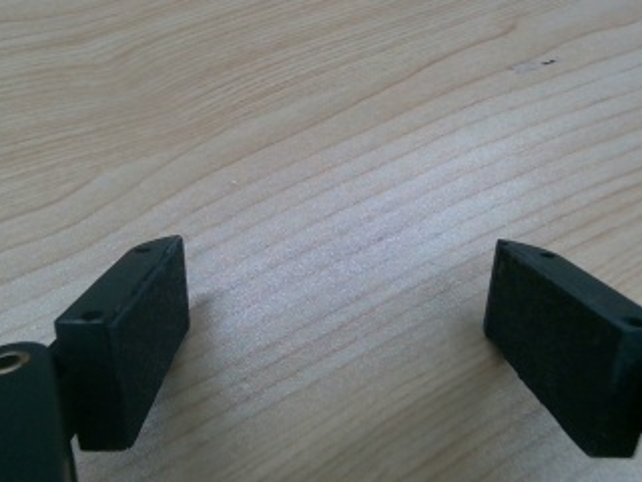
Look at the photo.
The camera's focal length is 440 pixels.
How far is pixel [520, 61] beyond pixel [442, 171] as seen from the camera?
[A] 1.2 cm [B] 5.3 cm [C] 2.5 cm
C

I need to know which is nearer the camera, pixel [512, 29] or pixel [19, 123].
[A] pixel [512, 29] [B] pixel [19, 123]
B

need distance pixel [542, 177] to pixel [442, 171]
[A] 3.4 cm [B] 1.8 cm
A

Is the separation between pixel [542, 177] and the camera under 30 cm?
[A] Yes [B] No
A

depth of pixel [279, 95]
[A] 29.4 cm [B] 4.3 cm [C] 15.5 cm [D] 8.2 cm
C

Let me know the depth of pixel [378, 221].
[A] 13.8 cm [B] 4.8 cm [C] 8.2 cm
A

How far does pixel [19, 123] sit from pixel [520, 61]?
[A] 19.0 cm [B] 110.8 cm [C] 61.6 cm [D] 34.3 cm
A

